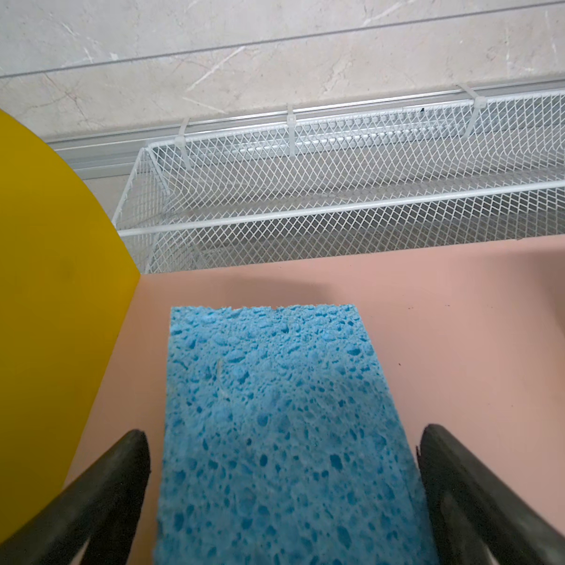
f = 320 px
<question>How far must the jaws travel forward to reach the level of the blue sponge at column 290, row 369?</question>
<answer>16 millimetres</answer>
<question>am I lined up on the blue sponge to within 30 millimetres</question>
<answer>yes</answer>
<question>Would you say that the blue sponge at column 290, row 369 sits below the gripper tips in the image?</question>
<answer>no</answer>
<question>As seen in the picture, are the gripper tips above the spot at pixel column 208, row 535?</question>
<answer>yes</answer>
